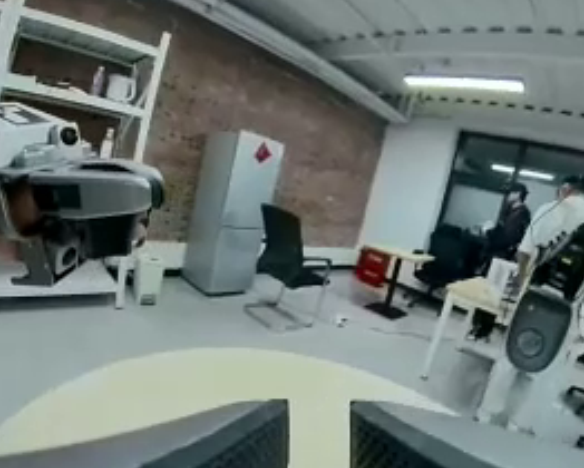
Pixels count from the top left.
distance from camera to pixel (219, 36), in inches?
114.6 in.

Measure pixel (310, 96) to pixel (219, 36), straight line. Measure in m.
1.362 m.

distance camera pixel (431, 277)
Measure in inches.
164.3 in.

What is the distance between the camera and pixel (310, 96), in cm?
388.9 cm.

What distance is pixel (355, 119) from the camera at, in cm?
453.6 cm.

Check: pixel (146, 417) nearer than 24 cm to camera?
No.

